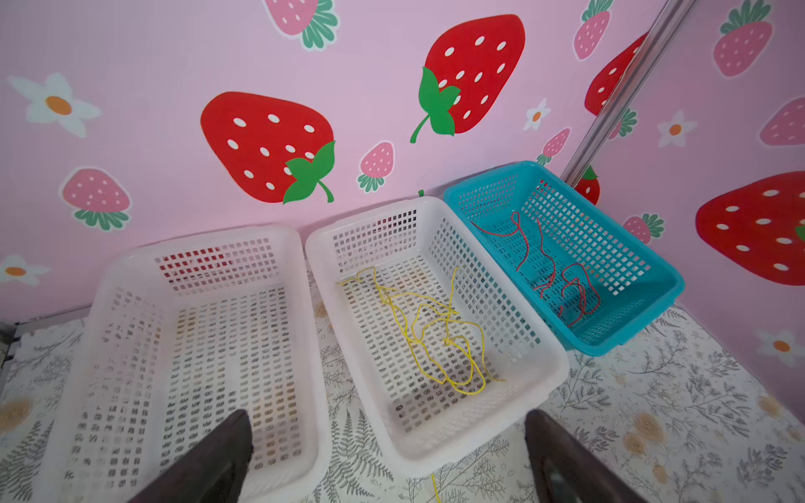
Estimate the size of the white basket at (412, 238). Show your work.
Real span ~ 35.6 cm
Opposite edges: (392, 204), (488, 438)
Span in pixels = sqrt((488 - 392)**2 + (438 - 204)**2) = 253 px
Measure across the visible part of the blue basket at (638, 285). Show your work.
Real span ~ 35.9 cm
Opposite edges: (504, 166), (639, 331)
Span in pixels = sqrt((639 - 504)**2 + (331 - 166)**2) = 213 px
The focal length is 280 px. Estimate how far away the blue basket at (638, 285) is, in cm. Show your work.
Depth = focal length * real span / span in pixels = 280 * 35.9 / 213 = 47.2 cm
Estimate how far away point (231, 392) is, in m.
0.41
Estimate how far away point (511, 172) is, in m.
0.60
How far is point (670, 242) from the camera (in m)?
0.60
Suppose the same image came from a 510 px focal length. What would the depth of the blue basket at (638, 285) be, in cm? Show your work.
Depth = focal length * real span / span in pixels = 510 * 35.9 / 213 = 86.0 cm
